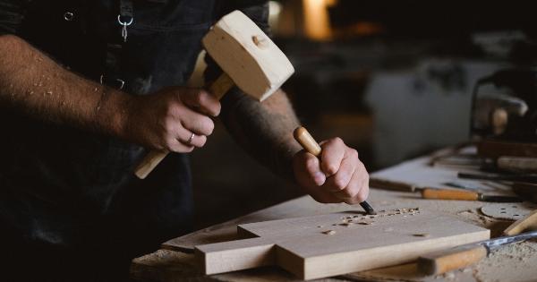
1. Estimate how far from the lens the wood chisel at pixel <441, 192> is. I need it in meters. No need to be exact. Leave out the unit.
1.6
